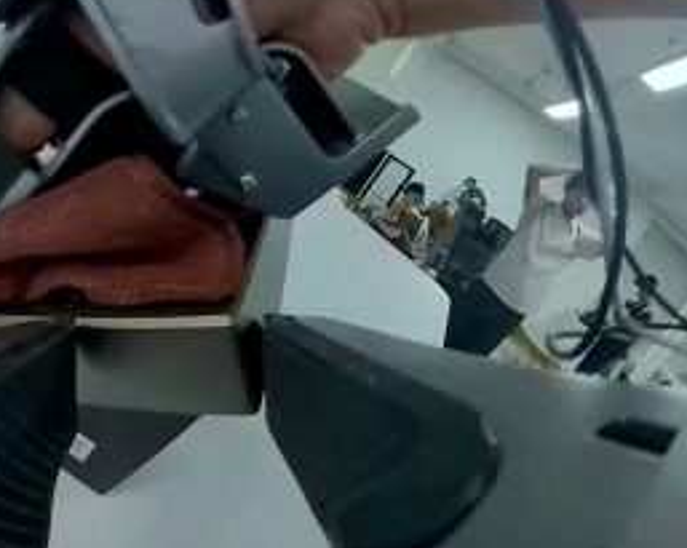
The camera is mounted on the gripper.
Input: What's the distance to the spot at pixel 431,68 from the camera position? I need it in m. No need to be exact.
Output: About 5.33 m
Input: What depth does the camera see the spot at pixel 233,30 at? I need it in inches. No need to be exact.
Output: About 3 in
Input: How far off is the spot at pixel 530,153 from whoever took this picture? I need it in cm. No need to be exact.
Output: About 542 cm
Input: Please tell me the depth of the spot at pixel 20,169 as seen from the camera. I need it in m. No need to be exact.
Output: About 0.09 m
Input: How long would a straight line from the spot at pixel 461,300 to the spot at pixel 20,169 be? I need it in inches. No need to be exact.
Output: About 97 in
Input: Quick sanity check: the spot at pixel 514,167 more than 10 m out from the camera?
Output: No
